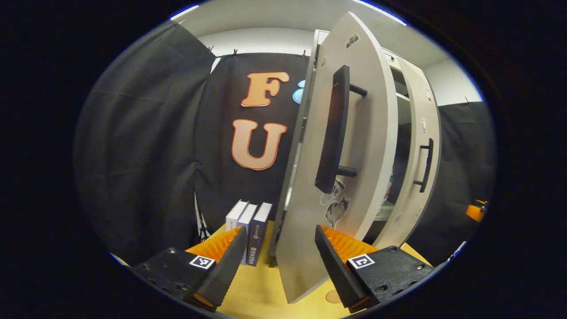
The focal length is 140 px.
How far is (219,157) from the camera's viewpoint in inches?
31.60

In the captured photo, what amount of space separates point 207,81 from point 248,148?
640 millimetres

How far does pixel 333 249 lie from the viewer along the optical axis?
9.0 centimetres

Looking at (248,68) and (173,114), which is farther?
(248,68)

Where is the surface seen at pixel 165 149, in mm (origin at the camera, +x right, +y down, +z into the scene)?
(-619, -74, 559)

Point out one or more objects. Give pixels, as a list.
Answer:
- long black handle (332,133)
- wooden table (261,288)

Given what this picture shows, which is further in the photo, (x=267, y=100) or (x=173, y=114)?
(x=267, y=100)

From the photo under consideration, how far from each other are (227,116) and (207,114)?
13.8 cm

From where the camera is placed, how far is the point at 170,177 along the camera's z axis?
60.7 centimetres

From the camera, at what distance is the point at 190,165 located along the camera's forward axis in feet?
2.42

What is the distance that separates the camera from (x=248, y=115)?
774 millimetres

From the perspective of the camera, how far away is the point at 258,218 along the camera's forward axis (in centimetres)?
39.5

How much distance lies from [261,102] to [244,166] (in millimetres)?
445

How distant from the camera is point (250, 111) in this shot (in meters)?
0.77

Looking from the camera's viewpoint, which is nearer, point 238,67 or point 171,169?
point 171,169

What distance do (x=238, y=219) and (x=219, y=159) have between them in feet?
1.77

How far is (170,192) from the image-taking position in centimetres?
60.7

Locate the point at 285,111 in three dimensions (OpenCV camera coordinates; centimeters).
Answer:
(2.0, -32.6, 76.1)
